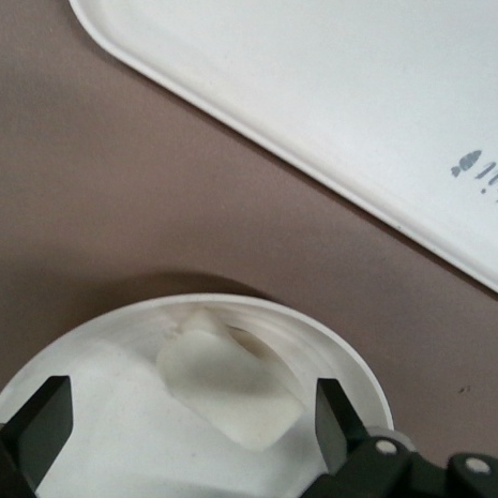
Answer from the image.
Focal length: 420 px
- Estimate the camera's range to the bun at (227, 386). In millimetres, please. Leave out the unit.
= 175
- What's the span of the bun at (227, 386) along its longest direction (millimetres)? Leave out the unit.
= 63
- 77 mm wide hole, the bun at (227, 386) pass or not
= yes
- What's the z-distance of the plate at (131, 455) from the camera (millimetres)? Leave out the unit.
= 204
